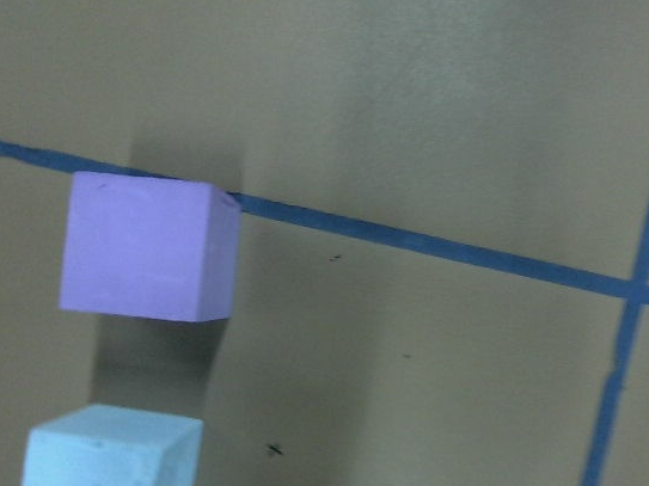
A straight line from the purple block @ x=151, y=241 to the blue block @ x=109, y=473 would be 9.9 cm long.
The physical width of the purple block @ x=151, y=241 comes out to 7.5 cm.
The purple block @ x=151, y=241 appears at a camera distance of 23.4 cm.
